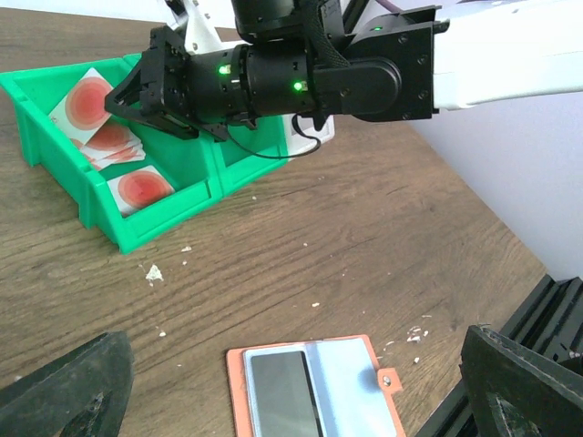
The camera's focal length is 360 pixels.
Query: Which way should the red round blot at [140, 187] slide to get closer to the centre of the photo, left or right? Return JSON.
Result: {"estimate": "right"}
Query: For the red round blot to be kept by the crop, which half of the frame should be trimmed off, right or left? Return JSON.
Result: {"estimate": "right"}
